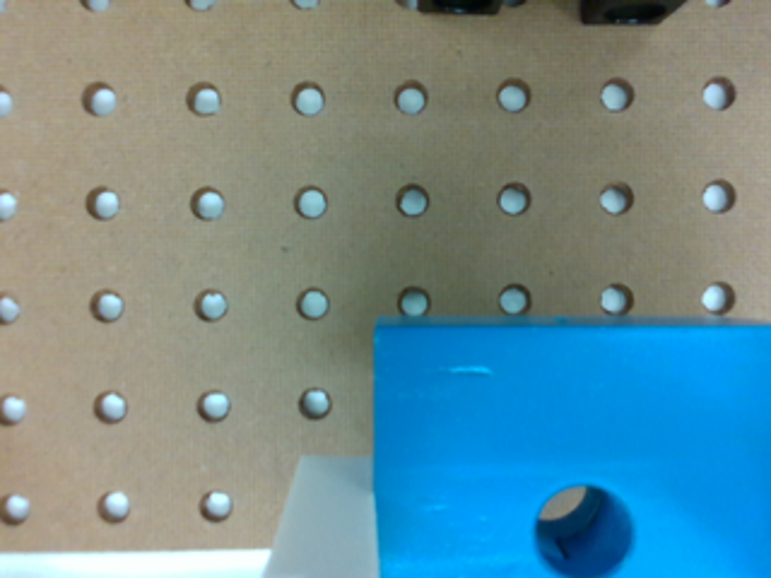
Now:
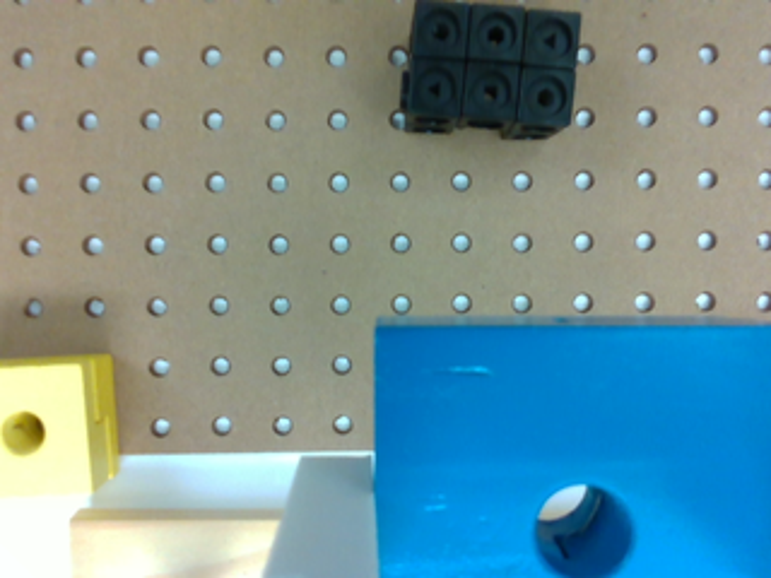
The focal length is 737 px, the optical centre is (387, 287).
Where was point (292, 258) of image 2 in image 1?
[231, 227]
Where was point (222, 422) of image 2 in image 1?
[118, 501]
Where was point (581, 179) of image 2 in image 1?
[714, 92]
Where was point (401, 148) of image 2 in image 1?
[412, 39]
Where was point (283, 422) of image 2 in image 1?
[216, 502]
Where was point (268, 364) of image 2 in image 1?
[192, 404]
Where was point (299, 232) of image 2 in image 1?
[243, 183]
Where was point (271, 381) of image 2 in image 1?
[196, 432]
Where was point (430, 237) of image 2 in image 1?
[461, 190]
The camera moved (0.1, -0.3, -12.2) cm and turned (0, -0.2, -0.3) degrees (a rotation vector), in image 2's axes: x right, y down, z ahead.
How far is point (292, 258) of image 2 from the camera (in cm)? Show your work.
Match in image 1: (231, 227)
Lens distortion: small
Without the rotation = (231, 227) rotated by (0, 0.2, 0.3) degrees = (234, 226)
Parallax in x = 234 - 292 = -58 px
Pixels from centre = 234 - 387 = -153 px
Depth = (focal length * move right - pixels from centre * move ahead) / parallax = (737 * 0.1 - (-153) * (-12.2)) / (-58) = (73.7 - 1866.6) / (-58) = -1792.9 / (-58) = 30.9 cm
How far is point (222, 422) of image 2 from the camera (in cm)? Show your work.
Match in image 1: (118, 501)
Lens distortion: small
Without the rotation = (118, 501) rotated by (0, 0.2, 0.3) degrees = (120, 499)
Parallax in x = 120 - 222 = -102 px
Pixels from centre = 120 - 387 = -267 px
Depth = (focal length * move right - pixels from centre * move ahead) / parallax = (737 * 0.1 - (-267) * (-12.2)) / (-102) = (73.7 - 3257.4) / (-102) = -3183.7 / (-102) = 31.2 cm
